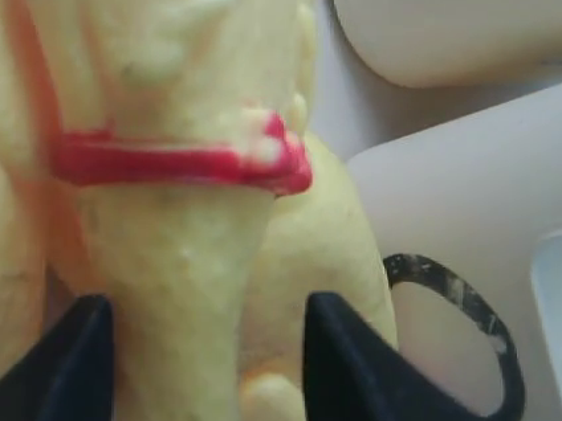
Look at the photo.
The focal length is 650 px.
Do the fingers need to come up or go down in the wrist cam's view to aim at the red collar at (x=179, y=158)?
The gripper, to aim squarely at the red collar at (x=179, y=158), must move in the image up.

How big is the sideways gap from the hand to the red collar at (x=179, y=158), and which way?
Measured left/right from the fingertips, the red collar at (x=179, y=158) sits 0.6 centimeters to the left.

